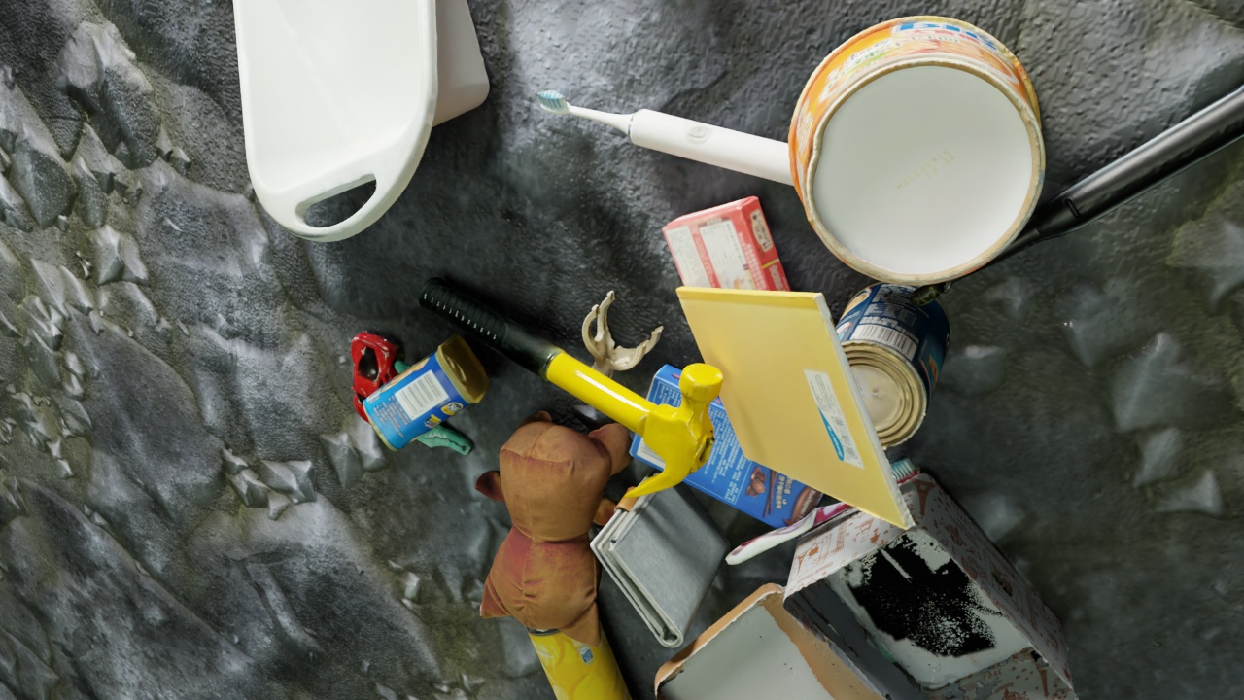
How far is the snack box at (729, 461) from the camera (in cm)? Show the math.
Edge pixels: (633, 436), (799, 519)
Real size parallel to the image plane ≈ 14.9 cm
Size in the image = √((799 - 633)² + (519 - 436)²) = 186 px
Focal length ≈ 890 px
Depth = focal length · real size / size in the image = 890 · 14.9 / 186 = 71.3 cm
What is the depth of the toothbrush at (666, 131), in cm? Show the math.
Edge pixels: (538, 100), (790, 163)
Real size parallel to the image plane ≈ 18.3 cm
Size in the image = √((790 - 538)² + (163 - 100)²) = 260 px
Depth = focal length · real size / size in the image = 890 · 18.3 / 260 = 62.6 cm
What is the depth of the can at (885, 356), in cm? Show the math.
Edge pixels: (888, 283), (888, 448)
Real size parallel to the image plane ≈ 10.8 cm
Size in the image = 448 - 283 = 165 px
Depth = focal length · real size / size in the image = 890 · 10.8 / 165 = 58.3 cm
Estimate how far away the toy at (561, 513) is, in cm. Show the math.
Edge pixels: (560, 425), (527, 628)
Real size parallel to the image plane ≈ 18.0 cm
Size in the image = √((560 - 527)² + (628 - 425)²) = 206 px
Depth = focal length · real size / size in the image = 890 · 18.0 / 206 = 77.8 cm
